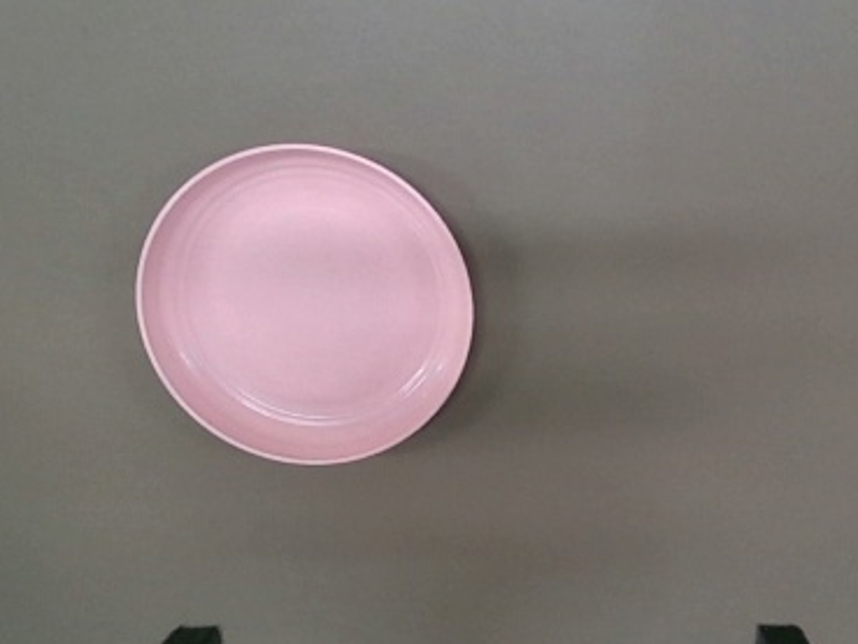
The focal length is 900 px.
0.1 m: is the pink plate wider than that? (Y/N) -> Y.
